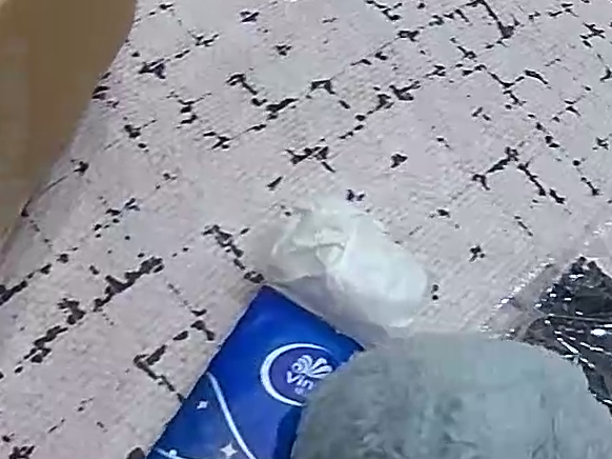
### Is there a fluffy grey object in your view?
Yes, there is.

### Can I get the width of the white tissue seen at (352, 262), in meters?
0.027 m

### Taking depth into account, what's the distance between the white tissue seen at (352, 262) and the item seen at (535, 22), in meters?
0.180 m

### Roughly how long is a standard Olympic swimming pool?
A standard Olympic swimming pool is 50 metres long.

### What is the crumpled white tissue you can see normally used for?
It is normally used for wiping or blowing your nose or cleaning up small messes.

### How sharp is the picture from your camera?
The picture is somewhat soft and grainy, with fine details smeared.

